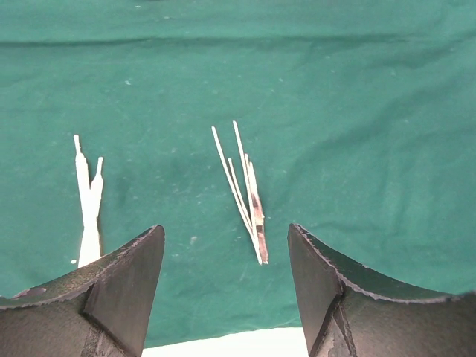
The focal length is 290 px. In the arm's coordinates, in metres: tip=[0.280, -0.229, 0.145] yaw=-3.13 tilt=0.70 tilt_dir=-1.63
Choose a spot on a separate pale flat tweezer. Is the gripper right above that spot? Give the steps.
Separate pale flat tweezer: at (89, 201)
Going straight down, the gripper lands at: (223, 186)
Offset right in the image ≈ -0.125 m
Offset up in the image ≈ -0.012 m
Image right, in the arm's axes = (cos(yaw), sin(yaw)) = (cos(-3.13), sin(-3.13)) = (-1.000, -0.012)
Image up, in the arm's axes = (-sin(yaw), cos(yaw)) = (0.012, -1.000)
Move = offset right * image right + offset up * image up = -0.125 * (-1.000, -0.012) + (-0.012) * (0.012, -1.000) = (0.125, 0.013) m
New position = tip + move = (0.280, -0.229) + (0.125, 0.013) = (0.405, -0.216) m
Length of the move = sqrt(0.125^2 + 0.013^2) = 0.126 m
Lined up (within 0.02 m)? 0.126 >= 0.02, so no
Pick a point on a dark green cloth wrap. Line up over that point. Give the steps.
Dark green cloth wrap: at (357, 111)
Going straight down, the gripper lands at: (223, 186)
Offset right in the image ≈ 0.128 m
Offset up in the image ≈ 0.073 m
Image right, in the arm's axes = (cos(yaw), sin(yaw)) = (cos(-3.13), sin(-3.13)) = (-1.000, -0.012)
Image up, in the arm's axes = (-sin(yaw), cos(yaw)) = (0.012, -1.000)
Move = offset right * image right + offset up * image up = 0.128 * (-1.000, -0.012) + 0.073 * (0.012, -1.000) = (-0.127, -0.075) m
New position = tip + move = (0.280, -0.229) + (-0.127, -0.075) = (0.153, -0.304) m
Length of the move = sqrt((-0.127)^2 + (-0.075)^2) = 0.147 m
Lined up before moving (within 0.02 m)? 0.147 >= 0.02, so no
